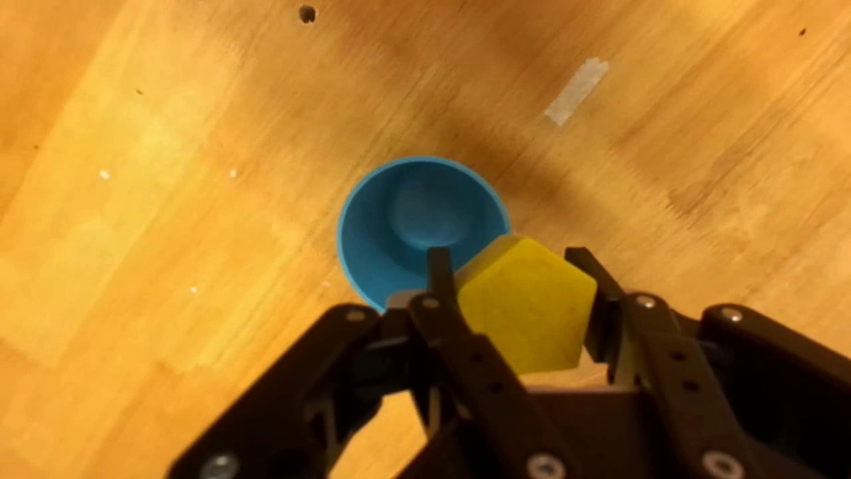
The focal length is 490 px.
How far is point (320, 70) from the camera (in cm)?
28.9
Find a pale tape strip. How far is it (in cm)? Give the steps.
Location: (577, 91)
Edge pixels: (552, 121), (601, 60)
Span in the image = √((601 - 552)² + (121 - 60)²) = 78 px
True span ≈ 4.2 cm
Distance = focal length · true span / span in the image = 490 · 4.2 / 78 = 26.4 cm
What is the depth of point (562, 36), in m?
0.276
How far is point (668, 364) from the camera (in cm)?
9.4
